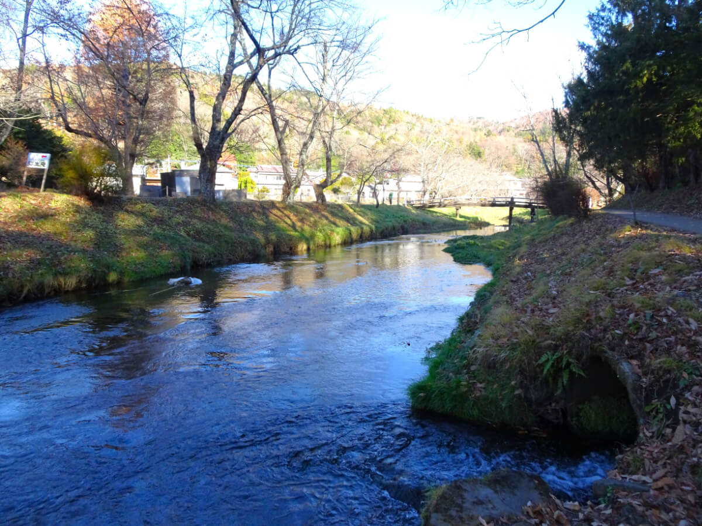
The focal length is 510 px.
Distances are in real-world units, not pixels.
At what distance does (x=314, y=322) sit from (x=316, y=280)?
5.93m

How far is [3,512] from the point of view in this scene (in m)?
4.86

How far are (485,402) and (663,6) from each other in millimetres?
19920

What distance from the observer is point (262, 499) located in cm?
509

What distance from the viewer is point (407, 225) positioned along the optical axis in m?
46.8

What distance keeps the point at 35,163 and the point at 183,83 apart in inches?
354

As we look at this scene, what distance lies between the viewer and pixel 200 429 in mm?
6539

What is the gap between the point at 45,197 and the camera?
60.5 feet

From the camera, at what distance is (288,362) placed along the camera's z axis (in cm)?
916

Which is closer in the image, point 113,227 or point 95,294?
point 95,294

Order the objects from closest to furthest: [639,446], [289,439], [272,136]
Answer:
[639,446], [289,439], [272,136]

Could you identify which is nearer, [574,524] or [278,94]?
[574,524]

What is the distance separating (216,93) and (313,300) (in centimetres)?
1735

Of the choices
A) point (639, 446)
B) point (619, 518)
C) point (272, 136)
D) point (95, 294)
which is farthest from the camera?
point (272, 136)

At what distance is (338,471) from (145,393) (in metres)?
3.59

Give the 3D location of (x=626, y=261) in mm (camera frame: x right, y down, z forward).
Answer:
(4869, -26, 9047)

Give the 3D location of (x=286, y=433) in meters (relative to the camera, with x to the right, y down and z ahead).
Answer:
(-0.81, 2.15, 6.45)

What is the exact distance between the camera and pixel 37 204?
17750 millimetres

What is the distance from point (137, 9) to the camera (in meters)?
23.4

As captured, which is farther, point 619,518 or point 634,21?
point 634,21

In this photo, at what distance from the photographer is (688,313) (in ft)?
19.6

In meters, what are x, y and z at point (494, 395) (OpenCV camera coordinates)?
(1.85, 1.72, 6.62)

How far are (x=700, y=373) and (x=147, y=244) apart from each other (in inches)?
705
